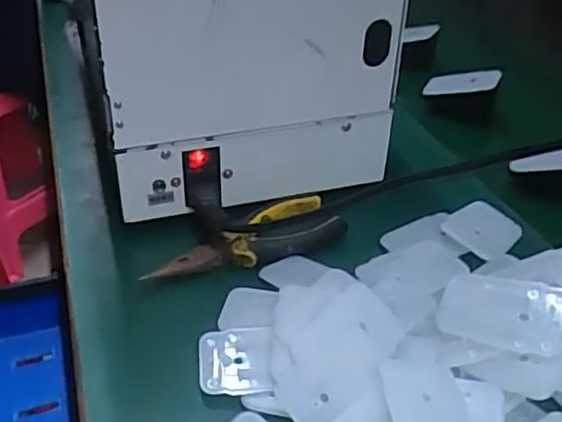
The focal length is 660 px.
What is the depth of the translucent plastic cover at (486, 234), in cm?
49.2
